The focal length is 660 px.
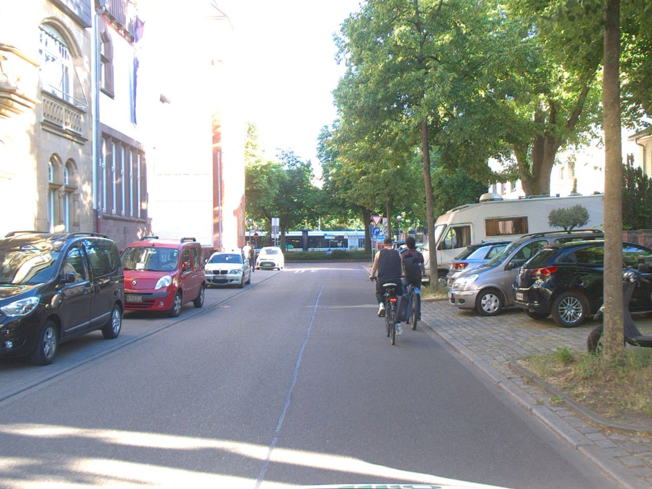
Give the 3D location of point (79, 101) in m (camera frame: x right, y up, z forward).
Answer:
(-7.43, 4.11, 20.18)

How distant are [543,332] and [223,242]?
113 feet

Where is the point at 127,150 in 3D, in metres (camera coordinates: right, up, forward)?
(-7.33, 3.32, 24.67)

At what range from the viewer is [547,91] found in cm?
1802

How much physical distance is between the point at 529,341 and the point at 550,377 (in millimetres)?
3099

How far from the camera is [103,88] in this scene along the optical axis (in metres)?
22.5

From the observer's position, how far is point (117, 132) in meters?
23.1

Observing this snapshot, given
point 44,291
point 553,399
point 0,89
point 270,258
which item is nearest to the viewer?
point 553,399

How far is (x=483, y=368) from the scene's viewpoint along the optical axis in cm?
867

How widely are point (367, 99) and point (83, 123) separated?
8.62 m

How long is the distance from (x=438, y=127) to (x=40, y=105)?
11266 millimetres

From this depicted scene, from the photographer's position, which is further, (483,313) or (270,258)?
(270,258)

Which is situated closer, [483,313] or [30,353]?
[30,353]

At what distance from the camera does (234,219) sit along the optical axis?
48985mm

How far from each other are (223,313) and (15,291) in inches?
336

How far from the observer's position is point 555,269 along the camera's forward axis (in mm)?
11823

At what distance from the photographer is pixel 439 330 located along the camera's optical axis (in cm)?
1272

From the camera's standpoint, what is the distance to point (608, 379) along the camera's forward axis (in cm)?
669

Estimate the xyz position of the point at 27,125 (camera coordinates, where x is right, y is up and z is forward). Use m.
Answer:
(-7.15, 2.72, 16.13)

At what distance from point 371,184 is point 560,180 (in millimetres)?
14886

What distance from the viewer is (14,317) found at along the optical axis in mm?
8829

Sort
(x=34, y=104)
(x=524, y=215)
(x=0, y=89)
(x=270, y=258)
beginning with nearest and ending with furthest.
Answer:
(x=0, y=89), (x=34, y=104), (x=524, y=215), (x=270, y=258)

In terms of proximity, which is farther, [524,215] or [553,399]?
[524,215]
